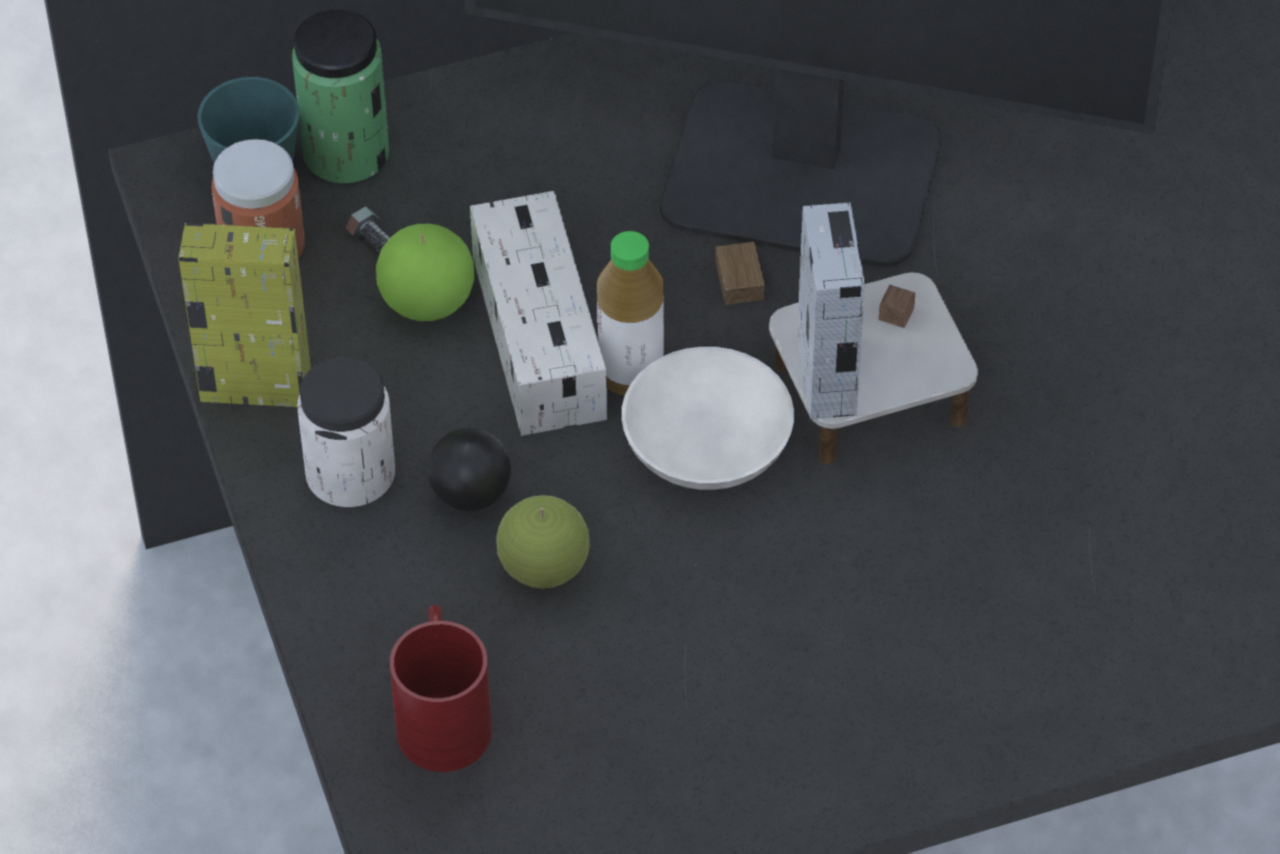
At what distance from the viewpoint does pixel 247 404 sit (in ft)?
10.509

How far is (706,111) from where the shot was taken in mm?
3384

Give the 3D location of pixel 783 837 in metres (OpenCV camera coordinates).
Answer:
(0.109, 0.311, 2.949)

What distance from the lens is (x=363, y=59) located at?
10.623 feet

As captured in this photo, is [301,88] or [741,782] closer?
[741,782]

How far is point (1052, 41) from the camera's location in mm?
3141

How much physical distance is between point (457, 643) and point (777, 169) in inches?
23.47

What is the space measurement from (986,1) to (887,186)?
0.256 meters

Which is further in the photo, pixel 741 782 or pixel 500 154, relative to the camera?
pixel 500 154

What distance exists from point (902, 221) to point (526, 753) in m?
0.611

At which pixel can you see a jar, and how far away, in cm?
(340, 96), 325.4 cm

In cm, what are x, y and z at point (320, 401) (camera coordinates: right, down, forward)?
(-25.1, -2.0, 306.0)

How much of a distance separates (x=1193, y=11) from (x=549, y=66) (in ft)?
1.888

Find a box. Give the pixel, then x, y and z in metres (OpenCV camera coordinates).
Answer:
(538, 313), at (-0.083, -0.092, 3.172)

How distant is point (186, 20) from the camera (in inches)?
139.77

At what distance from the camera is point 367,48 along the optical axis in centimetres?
324.3

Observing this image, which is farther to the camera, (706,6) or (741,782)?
(706,6)

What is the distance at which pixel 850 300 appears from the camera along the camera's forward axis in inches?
118.06

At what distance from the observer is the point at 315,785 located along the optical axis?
396.0 cm
